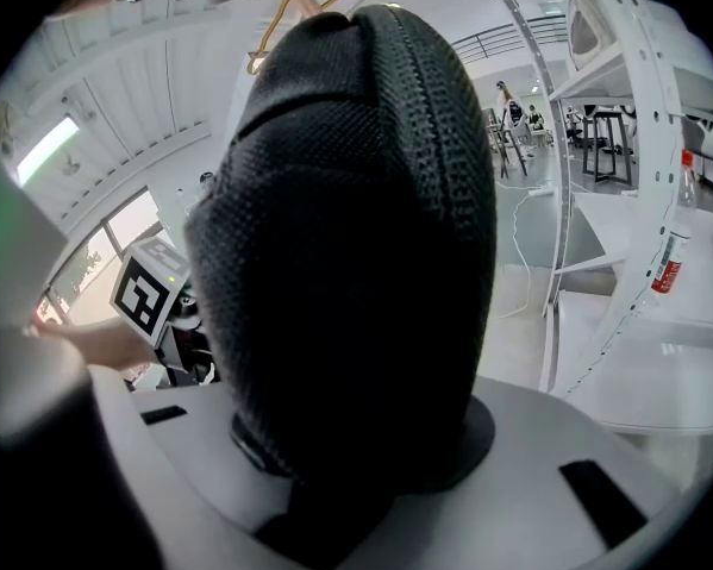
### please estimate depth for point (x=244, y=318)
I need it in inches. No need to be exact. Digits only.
2

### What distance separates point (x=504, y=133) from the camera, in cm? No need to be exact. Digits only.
152

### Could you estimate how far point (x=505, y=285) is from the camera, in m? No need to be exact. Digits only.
0.79

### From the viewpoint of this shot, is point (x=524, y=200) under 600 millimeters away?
no

